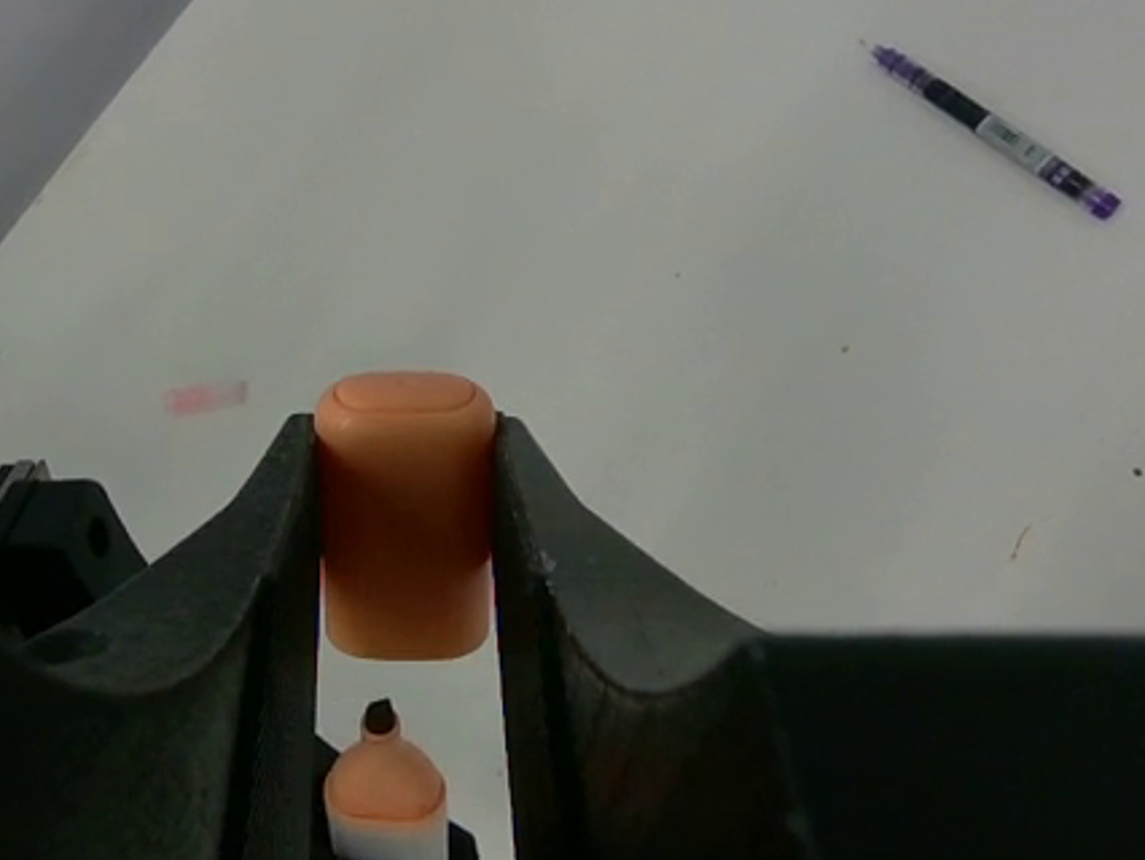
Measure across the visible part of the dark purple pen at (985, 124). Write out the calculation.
Actual span ≈ 12.1 cm
Endpoints: (864, 44), (1114, 210)
Span in the image = √((1114 − 864)² + (210 − 44)²) = 300 px
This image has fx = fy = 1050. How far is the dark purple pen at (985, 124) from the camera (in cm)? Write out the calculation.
Depth = focal length × actual span ÷ span in the image = 1050 × 12.1 ÷ 300 = 42.4 cm
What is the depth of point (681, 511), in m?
0.41
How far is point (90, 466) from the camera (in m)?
0.53
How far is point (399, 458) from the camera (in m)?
0.13
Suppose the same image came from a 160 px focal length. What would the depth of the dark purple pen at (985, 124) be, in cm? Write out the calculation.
Depth = focal length × actual span ÷ span in the image = 160 × 12.1 ÷ 300 = 6.5 cm
